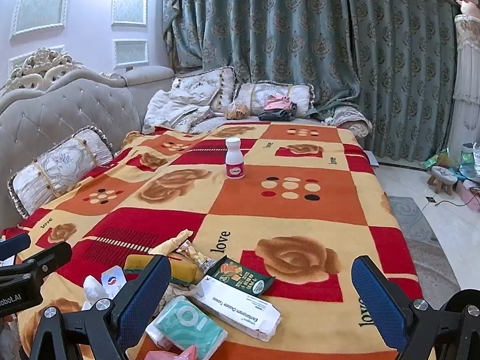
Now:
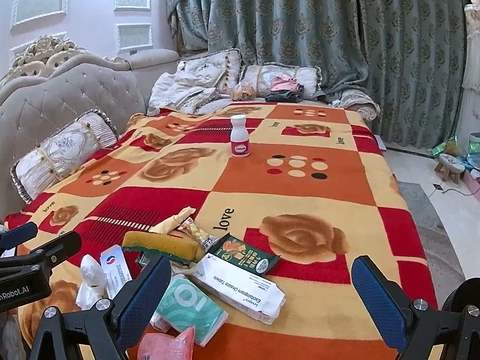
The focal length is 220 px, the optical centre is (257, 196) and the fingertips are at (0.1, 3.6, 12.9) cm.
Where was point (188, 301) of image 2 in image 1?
[190, 321]
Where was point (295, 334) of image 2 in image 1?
[292, 350]
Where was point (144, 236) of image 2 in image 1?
[145, 259]
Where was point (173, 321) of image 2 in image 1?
[176, 339]
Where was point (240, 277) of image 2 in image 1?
[237, 298]
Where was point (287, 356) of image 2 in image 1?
out of view
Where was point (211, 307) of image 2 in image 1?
[212, 326]
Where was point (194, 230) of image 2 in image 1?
[192, 253]
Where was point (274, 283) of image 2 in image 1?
[270, 303]
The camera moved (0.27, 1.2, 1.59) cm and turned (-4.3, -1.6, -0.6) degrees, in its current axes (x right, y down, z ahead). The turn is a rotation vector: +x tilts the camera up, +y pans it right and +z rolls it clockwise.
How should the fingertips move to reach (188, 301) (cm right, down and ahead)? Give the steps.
Match in image 1: (190, 321)
Lens distortion: too large to triangulate
Depth by eye ≈ 20.5 cm
Right of the camera ≈ -7.3 cm
Down from the camera ≈ 11.2 cm
From the fingertips = (right, down, depth) − fingertips = (-7.3, 11.2, 20.5) − (0.1, 3.6, 12.9) = (-7.4, 7.6, 7.6) cm
Is that point where the fingertips would close? no
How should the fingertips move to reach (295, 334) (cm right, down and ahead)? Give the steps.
Match in image 1: (292, 350)
Lens distortion: too large to triangulate
Depth by eye ≈ 21.0 cm
Right of the camera ≈ 4.2 cm
Down from the camera ≈ 15.7 cm
From the fingertips = (right, down, depth) − fingertips = (4.2, 15.7, 21.0) − (0.1, 3.6, 12.9) = (4.1, 12.1, 8.1) cm
Is that point where the fingertips would close? no
